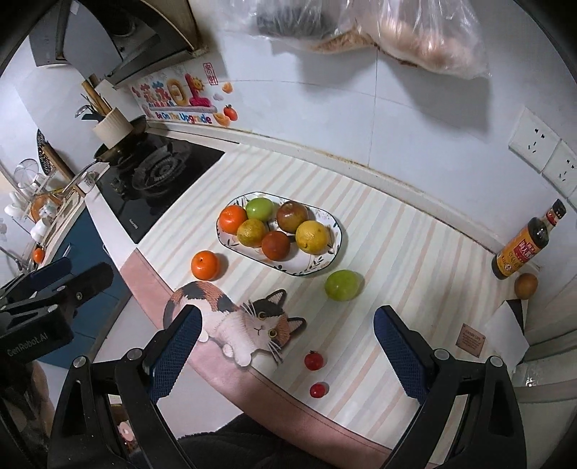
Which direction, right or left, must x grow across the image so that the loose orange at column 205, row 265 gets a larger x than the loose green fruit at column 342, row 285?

left

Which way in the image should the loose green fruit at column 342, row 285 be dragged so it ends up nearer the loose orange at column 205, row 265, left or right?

left

